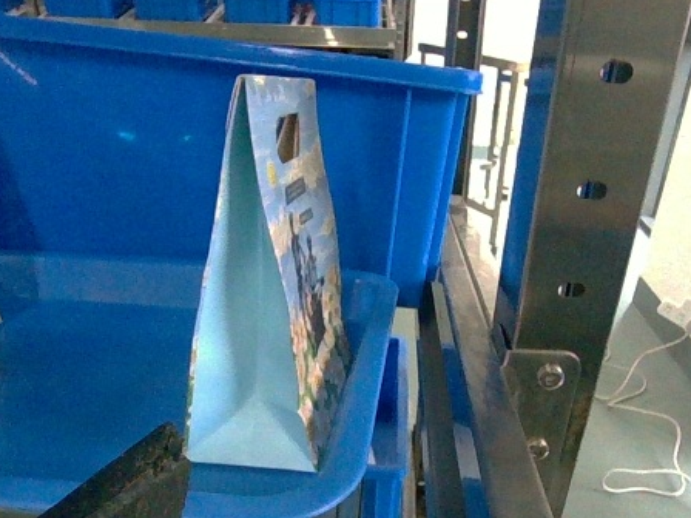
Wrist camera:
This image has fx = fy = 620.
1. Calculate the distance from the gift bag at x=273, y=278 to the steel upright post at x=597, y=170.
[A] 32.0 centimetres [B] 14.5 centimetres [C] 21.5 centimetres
[B]
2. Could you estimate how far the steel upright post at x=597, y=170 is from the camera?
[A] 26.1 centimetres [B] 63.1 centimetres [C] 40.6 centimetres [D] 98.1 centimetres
[A]
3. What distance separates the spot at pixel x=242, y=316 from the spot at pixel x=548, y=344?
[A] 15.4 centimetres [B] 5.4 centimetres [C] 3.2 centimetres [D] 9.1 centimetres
[A]
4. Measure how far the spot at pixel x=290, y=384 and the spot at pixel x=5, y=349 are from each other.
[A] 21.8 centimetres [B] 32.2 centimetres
[A]
